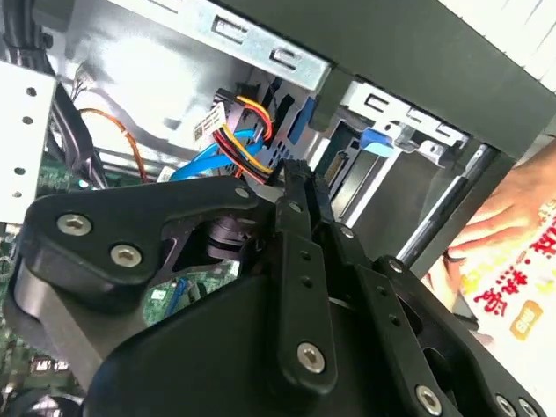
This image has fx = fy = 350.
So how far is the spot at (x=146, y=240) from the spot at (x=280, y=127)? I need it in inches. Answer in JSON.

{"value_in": 6.4}

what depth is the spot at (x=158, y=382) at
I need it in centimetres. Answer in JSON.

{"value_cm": 5.4}

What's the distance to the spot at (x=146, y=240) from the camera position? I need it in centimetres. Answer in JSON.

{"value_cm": 7.5}

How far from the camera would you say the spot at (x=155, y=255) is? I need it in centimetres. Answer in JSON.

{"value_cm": 7.3}

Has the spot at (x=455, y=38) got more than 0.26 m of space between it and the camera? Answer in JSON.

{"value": false}

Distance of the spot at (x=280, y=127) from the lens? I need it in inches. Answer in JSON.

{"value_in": 8.8}

